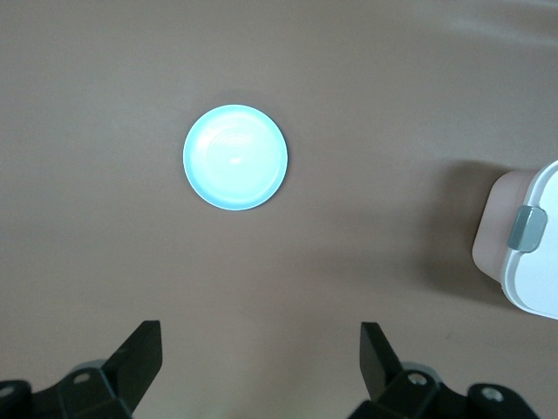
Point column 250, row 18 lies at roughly 582 millimeters from the camera.
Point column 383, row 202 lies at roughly 630 millimeters from the camera.
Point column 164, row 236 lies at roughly 636 millimeters from the camera.
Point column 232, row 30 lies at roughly 585 millimeters from the camera.
